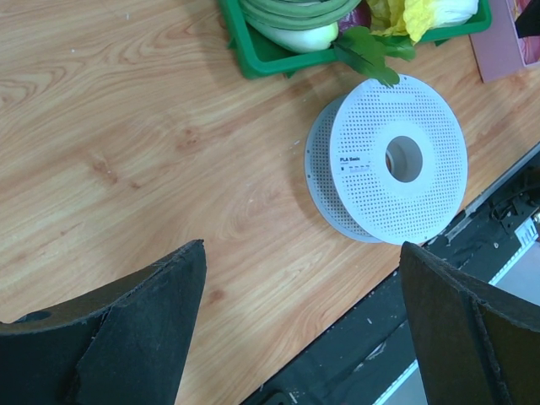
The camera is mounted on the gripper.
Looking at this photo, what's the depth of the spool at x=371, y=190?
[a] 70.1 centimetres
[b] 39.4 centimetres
[b]
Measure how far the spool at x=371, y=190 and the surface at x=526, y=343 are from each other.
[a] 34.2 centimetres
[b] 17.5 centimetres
[a]
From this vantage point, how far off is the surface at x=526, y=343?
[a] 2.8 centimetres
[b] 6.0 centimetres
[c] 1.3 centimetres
[b]
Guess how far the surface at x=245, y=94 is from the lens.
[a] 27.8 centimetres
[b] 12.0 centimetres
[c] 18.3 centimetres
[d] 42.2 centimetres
[d]
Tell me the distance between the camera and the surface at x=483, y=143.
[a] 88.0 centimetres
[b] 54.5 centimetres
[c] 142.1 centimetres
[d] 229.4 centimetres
[b]
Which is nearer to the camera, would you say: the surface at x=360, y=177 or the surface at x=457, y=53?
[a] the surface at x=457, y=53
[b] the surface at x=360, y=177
[b]
